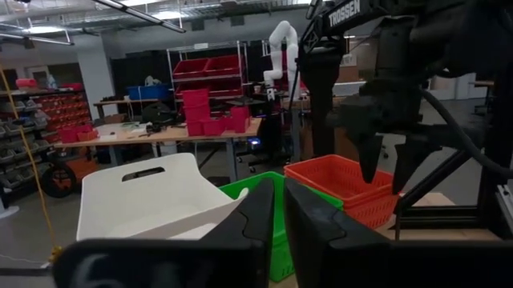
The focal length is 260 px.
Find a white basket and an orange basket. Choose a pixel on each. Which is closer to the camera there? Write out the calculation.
White basket: pixel (164, 205), depth ≈ 37.7 cm
Orange basket: pixel (330, 173), depth ≈ 49.8 cm
Compare the depths: 37.7 < 49.8
Answer: white basket
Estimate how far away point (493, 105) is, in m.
0.518
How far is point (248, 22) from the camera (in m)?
4.769
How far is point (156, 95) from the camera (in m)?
4.140
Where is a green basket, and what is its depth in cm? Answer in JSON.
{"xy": [282, 266], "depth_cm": 29.0}
